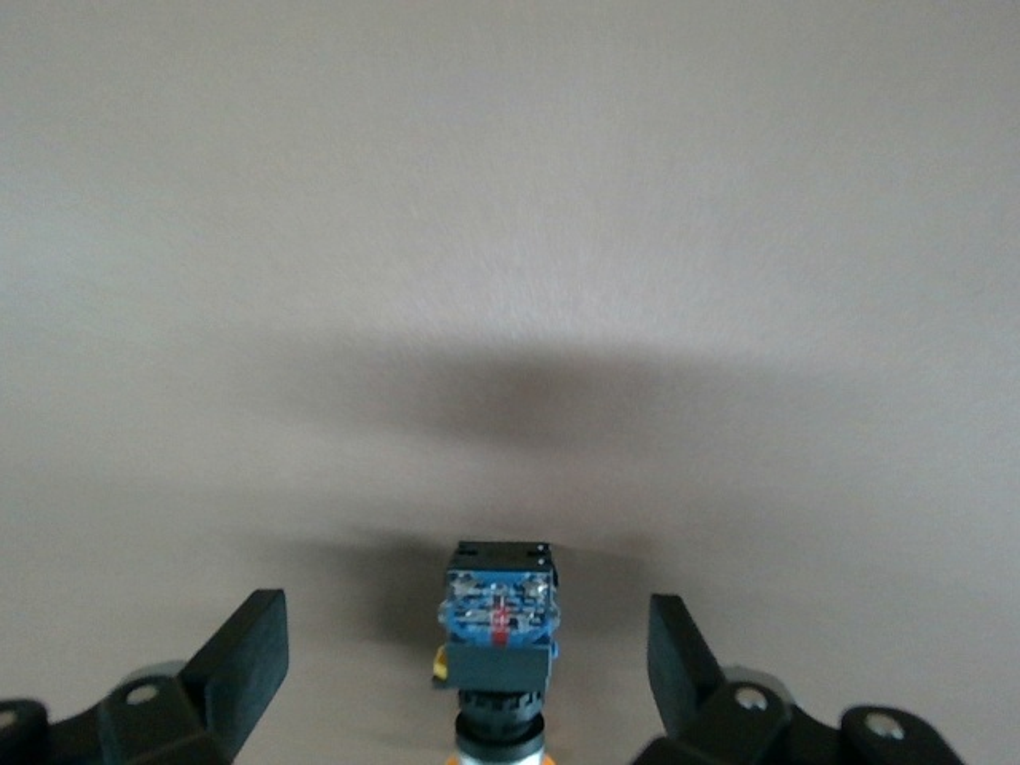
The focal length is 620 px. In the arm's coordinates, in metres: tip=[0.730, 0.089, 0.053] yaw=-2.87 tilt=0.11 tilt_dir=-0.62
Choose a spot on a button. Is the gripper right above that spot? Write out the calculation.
Button: pixel (498, 614)
Where the gripper would land: (481, 586)
Offset right in the picture: about 0.005 m
Offset up in the picture: about -0.007 m
Picture right, in the arm's axes = (cos(yaw), sin(yaw)) = (cos(-2.87), sin(-2.87)) = (-0.963, -0.268)
Picture up, in the arm's axes = (-sin(yaw), cos(yaw)) = (0.268, -0.963)
Move = offset right * picture right + offset up * picture up = 0.005 * (-0.963, -0.268) + (-0.007) * (0.268, -0.963) = (-0.007, 0.005) m
Target = tip + move = (0.730, 0.089) + (-0.007, 0.005) = (0.723, 0.094) m
Length of the move = sqrt((-0.007)^2 + 0.005^2) = 0.009 m
Lined up (within 0.02 m)? 0.009 < 0.02, so yes
